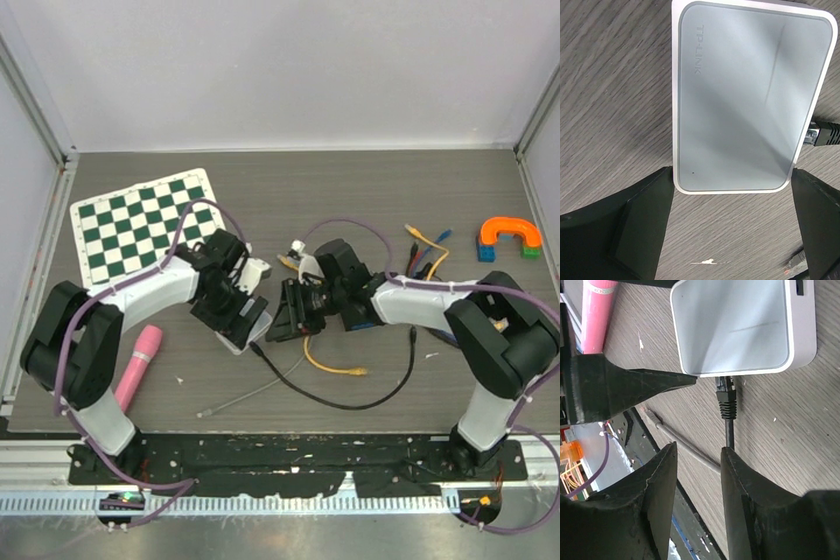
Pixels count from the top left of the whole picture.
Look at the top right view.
Prompt: How far forward of the tool tip is the black plug near (827, 134), along the tool axis? Answer in centimetres.
Response: ~1.5 cm

Prompt: What side-to-side motion aligns the claw with the black plug near (827, 134)? Answer in centimetres.
Response: right 5.7 cm

Prompt: Is the white switch near (752, 94) within a radius of 8 cm around the gripper fingertips? True or false?
Response: true

